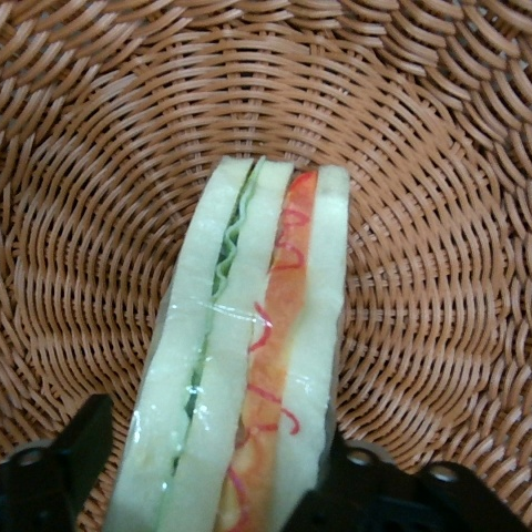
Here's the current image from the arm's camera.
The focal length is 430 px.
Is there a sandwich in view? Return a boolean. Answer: true
